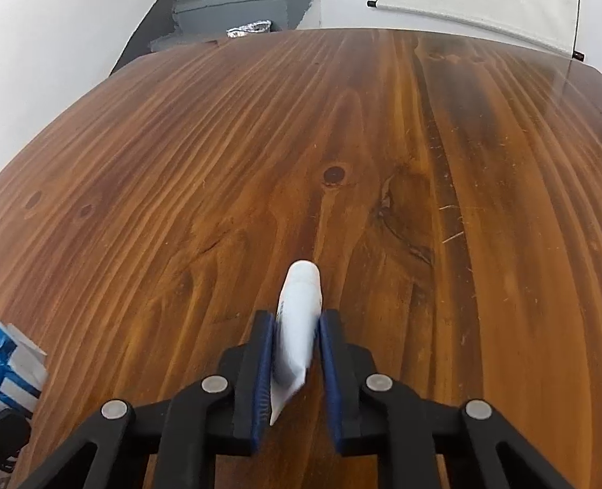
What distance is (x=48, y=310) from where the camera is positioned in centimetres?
17.4

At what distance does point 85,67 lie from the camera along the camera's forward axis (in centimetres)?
123.8

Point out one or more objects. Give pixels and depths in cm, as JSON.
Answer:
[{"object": "wooden table", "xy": [462, 137], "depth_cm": 23.5}, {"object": "white tube", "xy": [298, 321], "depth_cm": 11.9}]

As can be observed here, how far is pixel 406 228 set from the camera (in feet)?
0.60

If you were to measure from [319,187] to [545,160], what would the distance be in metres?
0.19

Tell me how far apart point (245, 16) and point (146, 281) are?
1479 mm

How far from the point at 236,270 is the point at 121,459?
13.0 centimetres

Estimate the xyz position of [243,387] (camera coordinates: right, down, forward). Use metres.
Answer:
(-0.015, 0.037, 0.080)

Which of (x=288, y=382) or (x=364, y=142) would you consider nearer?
(x=288, y=382)

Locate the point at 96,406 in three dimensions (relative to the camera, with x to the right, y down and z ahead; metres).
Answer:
(-0.103, 0.083, 0.131)

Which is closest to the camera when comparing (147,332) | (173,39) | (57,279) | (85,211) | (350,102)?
(147,332)

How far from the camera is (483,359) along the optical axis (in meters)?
0.13

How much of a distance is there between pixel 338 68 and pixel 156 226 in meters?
0.28

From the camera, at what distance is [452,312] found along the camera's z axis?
0.14m

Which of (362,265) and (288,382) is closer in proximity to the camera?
(288,382)

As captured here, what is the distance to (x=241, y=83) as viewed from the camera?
35.9 centimetres

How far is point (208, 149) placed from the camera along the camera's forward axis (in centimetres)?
26.5

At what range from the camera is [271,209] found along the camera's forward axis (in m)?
0.21
